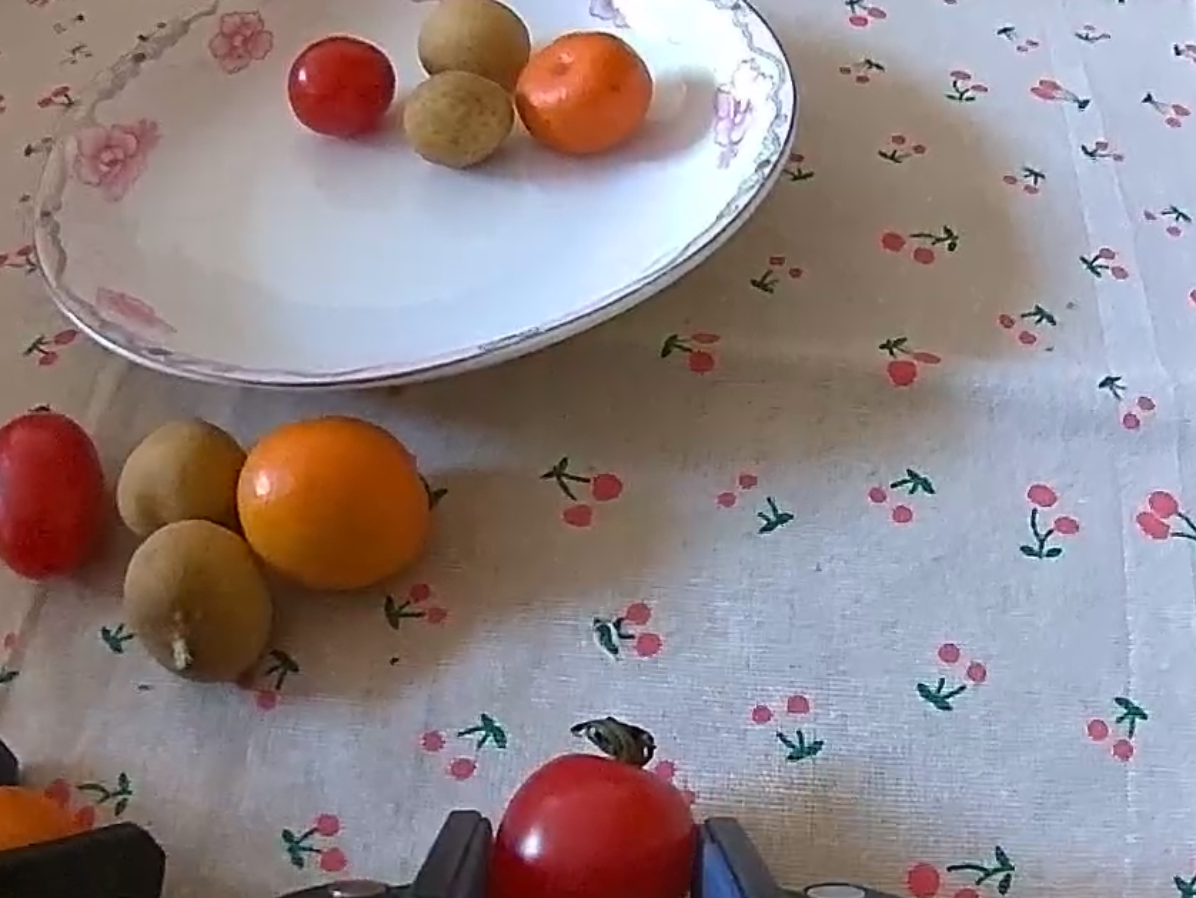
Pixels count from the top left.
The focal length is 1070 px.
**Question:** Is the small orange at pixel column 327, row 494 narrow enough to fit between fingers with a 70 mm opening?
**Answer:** yes

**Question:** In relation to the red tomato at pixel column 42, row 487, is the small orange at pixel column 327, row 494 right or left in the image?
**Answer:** right

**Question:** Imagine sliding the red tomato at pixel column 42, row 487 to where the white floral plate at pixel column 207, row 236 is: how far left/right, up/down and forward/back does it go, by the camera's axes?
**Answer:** right: 12 mm, up: 70 mm and forward: 57 mm

